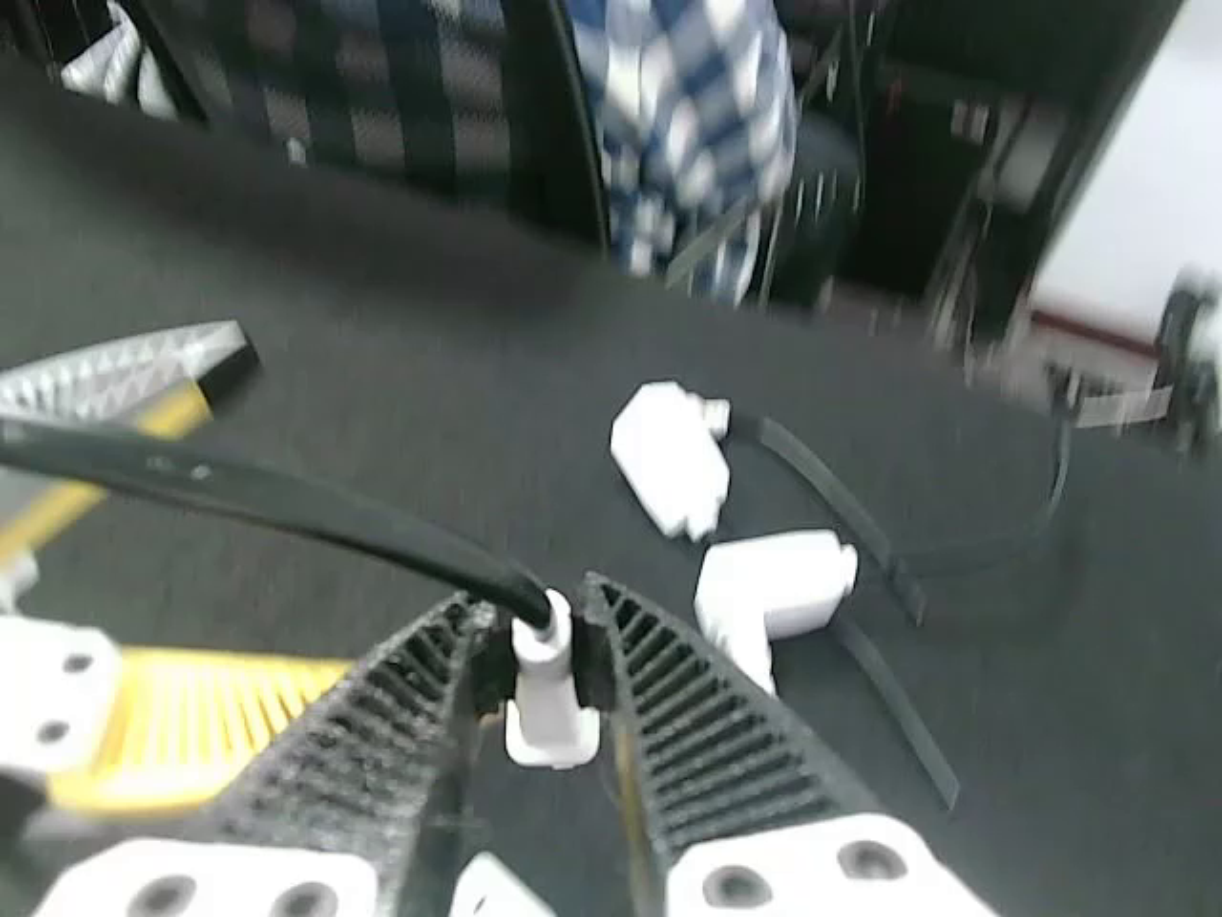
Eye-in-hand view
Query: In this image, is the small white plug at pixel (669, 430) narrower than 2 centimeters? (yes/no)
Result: No
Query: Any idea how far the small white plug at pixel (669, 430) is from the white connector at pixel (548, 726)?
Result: 21.2 centimeters
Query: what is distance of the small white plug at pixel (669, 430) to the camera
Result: 33.7 centimeters
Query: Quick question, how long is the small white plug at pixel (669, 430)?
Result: 6.2 centimeters
